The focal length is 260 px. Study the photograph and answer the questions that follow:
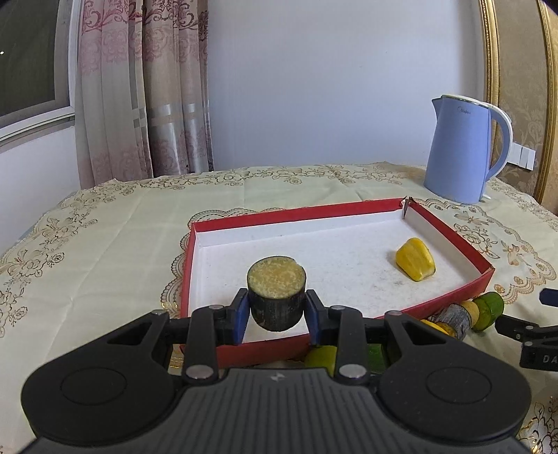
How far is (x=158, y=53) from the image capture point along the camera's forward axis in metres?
0.652

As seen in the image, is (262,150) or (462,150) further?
(262,150)

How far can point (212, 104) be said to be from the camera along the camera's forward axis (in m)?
1.177

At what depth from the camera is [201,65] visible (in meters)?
0.998

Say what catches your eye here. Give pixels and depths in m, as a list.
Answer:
- blue kettle (459, 153): 0.435 m
- red tray (449, 300): 0.191 m

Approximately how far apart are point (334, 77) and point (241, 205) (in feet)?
2.888

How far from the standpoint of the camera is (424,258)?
9.75 inches

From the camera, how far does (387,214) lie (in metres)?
0.368

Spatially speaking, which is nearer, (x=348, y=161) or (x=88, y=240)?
(x=88, y=240)

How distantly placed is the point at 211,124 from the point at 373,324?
1.332 meters

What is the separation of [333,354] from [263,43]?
126.1 centimetres

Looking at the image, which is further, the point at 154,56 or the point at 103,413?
the point at 154,56

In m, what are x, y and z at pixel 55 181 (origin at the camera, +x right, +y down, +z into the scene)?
(-0.761, -0.175, 0.639)

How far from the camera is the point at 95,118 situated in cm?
61.9

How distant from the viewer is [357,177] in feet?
1.866

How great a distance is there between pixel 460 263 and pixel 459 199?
290 millimetres

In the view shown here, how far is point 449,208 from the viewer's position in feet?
1.424

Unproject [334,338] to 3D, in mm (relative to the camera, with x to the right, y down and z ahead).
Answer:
(23, 43, 98)
